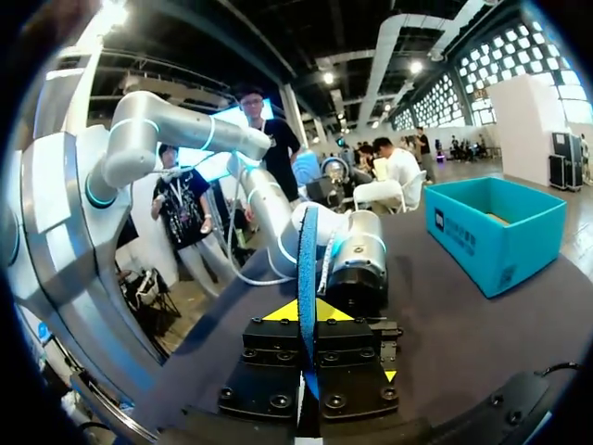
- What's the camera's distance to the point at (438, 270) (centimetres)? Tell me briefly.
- The point at (438, 270) lies at roughly 36.3 cm from the camera.
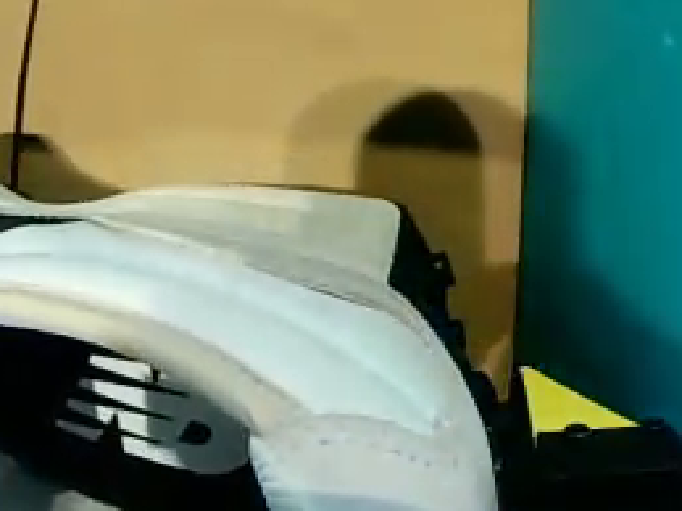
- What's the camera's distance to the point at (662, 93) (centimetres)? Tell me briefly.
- The point at (662, 93) lies at roughly 9.8 cm from the camera.
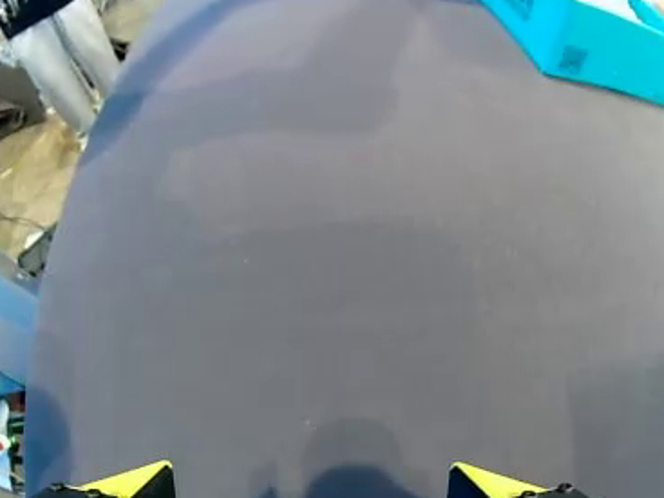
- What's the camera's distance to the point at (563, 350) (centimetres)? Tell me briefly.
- The point at (563, 350) lies at roughly 26.4 cm from the camera.
